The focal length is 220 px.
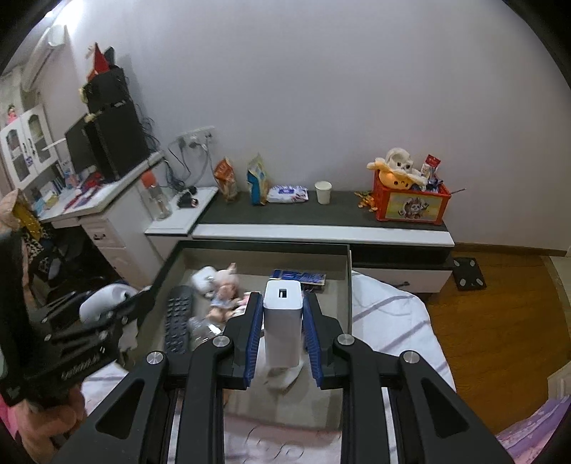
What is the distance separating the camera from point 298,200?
3.391 feet

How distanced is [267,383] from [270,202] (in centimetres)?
93.2

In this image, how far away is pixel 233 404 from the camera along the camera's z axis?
0.205 m

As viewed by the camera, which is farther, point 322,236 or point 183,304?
point 322,236

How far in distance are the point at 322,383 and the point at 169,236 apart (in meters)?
1.071

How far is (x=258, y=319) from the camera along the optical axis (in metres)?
0.099

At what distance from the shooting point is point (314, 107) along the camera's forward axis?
0.822m

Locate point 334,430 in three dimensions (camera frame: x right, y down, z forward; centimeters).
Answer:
(5.7, 20.0, 16.9)

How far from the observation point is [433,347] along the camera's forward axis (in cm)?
21.4

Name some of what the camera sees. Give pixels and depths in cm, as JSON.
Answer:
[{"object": "box", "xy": [263, 247], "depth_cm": 32.7}, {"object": "black remote", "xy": [177, 322], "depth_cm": 27.9}, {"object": "white rectangular charger block", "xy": [283, 321], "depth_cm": 11.7}]

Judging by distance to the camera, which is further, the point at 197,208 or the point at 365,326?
the point at 197,208

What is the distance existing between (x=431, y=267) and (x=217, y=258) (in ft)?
2.919

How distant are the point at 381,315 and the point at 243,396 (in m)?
0.206

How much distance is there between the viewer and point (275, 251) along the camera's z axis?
1.073 feet

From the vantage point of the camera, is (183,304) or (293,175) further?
(293,175)

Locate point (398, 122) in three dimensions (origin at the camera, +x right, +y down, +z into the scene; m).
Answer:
(0.526, -0.550, 0.775)

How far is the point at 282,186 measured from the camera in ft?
3.651

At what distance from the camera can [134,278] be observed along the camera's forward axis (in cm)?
107.5
